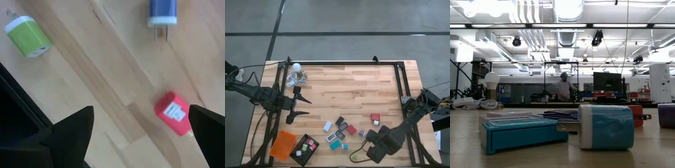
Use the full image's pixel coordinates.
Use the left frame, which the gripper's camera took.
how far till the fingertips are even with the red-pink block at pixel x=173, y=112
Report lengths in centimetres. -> 5.6cm
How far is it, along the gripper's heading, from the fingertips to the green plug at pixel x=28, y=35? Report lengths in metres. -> 0.076m
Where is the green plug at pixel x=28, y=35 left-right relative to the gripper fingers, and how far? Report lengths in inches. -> left: 4.6in
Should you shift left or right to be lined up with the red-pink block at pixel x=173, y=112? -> right
